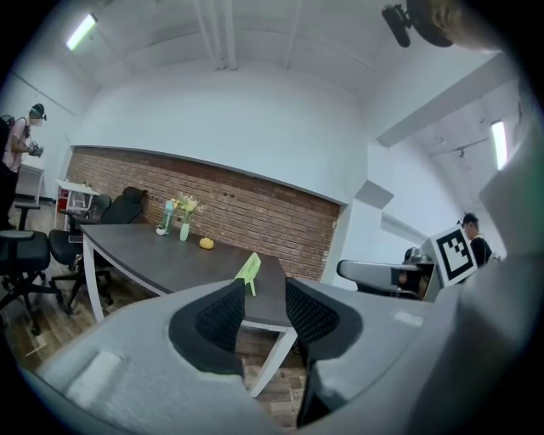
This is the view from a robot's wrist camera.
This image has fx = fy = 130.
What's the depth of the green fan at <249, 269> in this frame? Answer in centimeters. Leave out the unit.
50.6
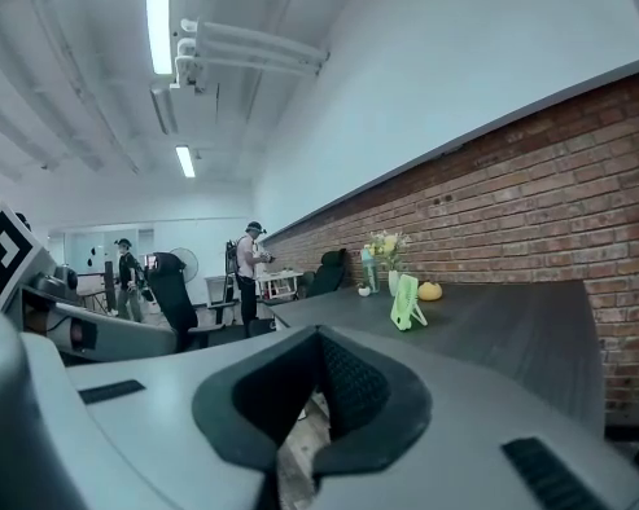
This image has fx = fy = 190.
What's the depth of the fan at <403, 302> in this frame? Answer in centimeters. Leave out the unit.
59.8
